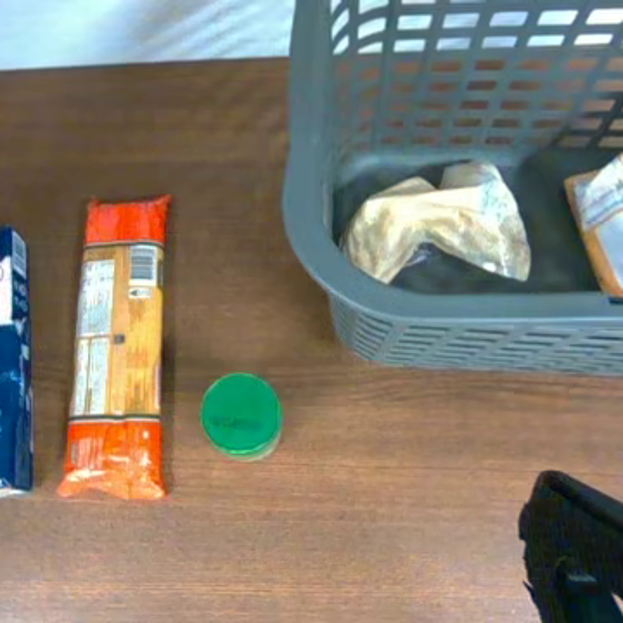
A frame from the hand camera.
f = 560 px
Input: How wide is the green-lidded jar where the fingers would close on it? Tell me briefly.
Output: The green-lidded jar is roughly 0.065 metres across.
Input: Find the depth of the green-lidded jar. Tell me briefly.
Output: The camera is separated from the green-lidded jar by 0.456 metres.
